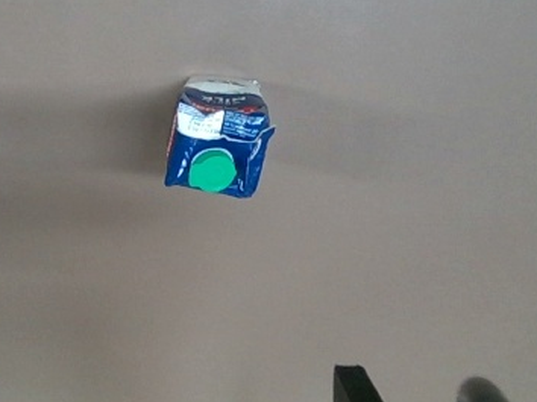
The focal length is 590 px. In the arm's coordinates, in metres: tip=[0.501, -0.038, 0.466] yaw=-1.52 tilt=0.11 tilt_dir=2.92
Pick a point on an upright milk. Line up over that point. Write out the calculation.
Upright milk: pixel (219, 138)
Spot straight below the gripper: (191, 163)
Error right in the image ~ 0.020 m
Error up in the image ~ 0.018 m
Image right, in the arm's axes = (cos(yaw), sin(yaw)) = (cos(-1.52), sin(-1.52)) = (0.051, -0.999)
Image up, in the arm's axes = (-sin(yaw), cos(yaw)) = (0.999, 0.051)
Move = error right * image right + error up * image up = 0.020 * (0.051, -0.999) + 0.018 * (0.999, 0.051) = (0.019, -0.019) m
New position = tip + move = (0.501, -0.038) + (0.019, -0.019) = (0.520, -0.057) m
Distance to move = sqrt(0.019**2 + (-0.019)**2) = 0.027 m
Lined up before moving (within 0.02 m)? 0.027 >= 0.02, so no
